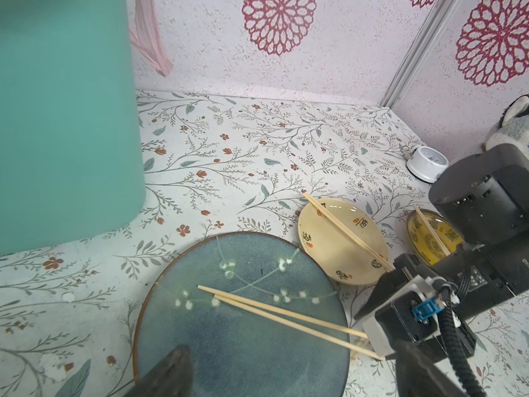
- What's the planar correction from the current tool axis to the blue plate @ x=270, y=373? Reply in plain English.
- In the gripper's frame, pointing the fingers straight at the blue plate @ x=270, y=373 calls for a shift of 30 millimetres to the left and 151 millimetres down.
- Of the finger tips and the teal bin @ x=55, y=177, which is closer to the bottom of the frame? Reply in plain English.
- The finger tips are closer to the bottom edge than the teal bin @ x=55, y=177.
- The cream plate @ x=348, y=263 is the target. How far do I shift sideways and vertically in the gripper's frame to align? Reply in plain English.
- You'd move 69 millimetres to the right and 133 millimetres down.
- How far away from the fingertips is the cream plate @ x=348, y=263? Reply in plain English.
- approx 275 millimetres
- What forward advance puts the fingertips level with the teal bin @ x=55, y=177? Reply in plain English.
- 134 millimetres.
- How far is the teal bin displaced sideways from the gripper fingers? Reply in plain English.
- Close to 203 millimetres to the left.
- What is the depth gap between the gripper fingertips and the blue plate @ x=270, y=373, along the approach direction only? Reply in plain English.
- Still 89 millimetres.
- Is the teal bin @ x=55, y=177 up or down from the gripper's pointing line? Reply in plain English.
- For pointing at the teal bin @ x=55, y=177, the required vertical shift in the end effector's frame is up.
